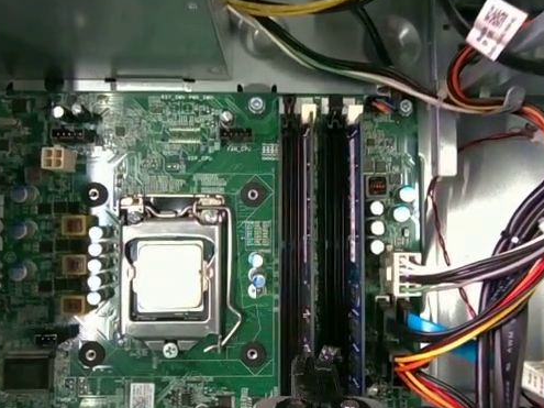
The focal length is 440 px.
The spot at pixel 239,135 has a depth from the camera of 208 mm.
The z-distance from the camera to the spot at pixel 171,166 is 210 mm.
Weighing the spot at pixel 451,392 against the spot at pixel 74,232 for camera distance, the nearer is the spot at pixel 451,392.
